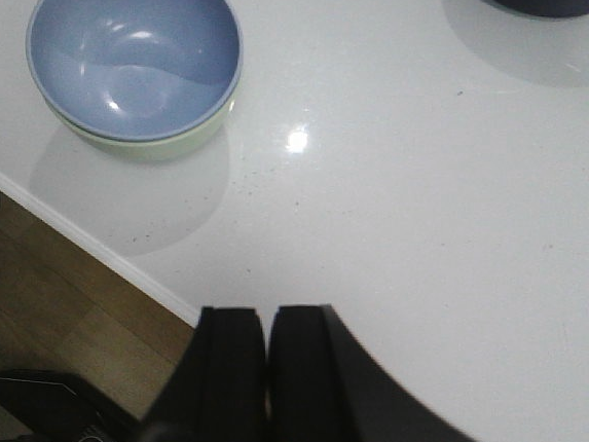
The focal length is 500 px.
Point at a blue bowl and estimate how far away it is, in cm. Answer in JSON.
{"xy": [135, 51], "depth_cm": 38.0}
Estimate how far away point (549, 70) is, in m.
0.43
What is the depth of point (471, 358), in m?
0.32
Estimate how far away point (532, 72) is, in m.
0.42
